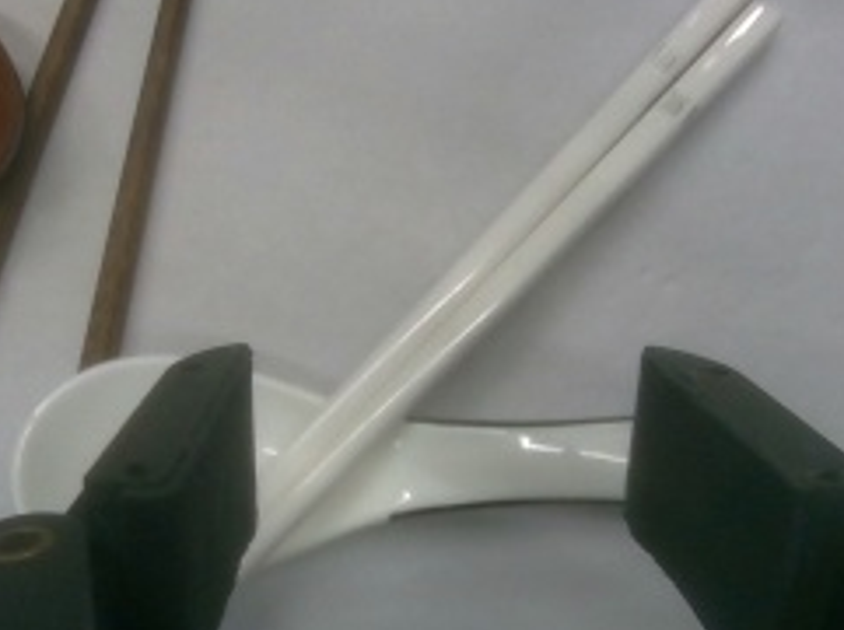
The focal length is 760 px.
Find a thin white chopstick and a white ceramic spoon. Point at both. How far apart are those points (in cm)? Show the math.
Thin white chopstick: at (513, 253), depth ~ 15.5 cm
White ceramic spoon: at (443, 463), depth ~ 13.5 cm
Gap across the image ~ 4.3 cm
Depth gap = 15.5 - 13.5 = 2.0 cm
Distance = sqrt(gap across the image**2 + depth gap**2) = sqrt(4.3**2 + 2.0**2) = 4.7 cm
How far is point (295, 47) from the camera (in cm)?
17.1
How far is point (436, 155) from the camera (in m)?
0.16
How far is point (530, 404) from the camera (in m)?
0.15
